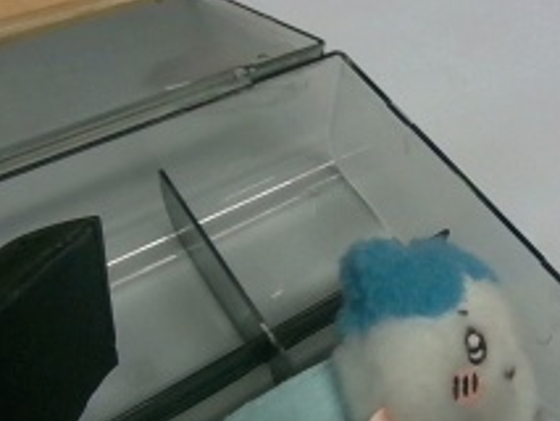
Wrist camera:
* **which nearer the point at (38, 3) vs the small soft toy at (429, 364):** The small soft toy at (429, 364).
* **more distant: the point at (361, 322) or the thin divider at (219, 269):** The thin divider at (219, 269).
* **depth to the point at (230, 372):** 15 cm.
* **Euclidean the small soft toy at (429, 364)–the point at (230, 372):** 6 cm.
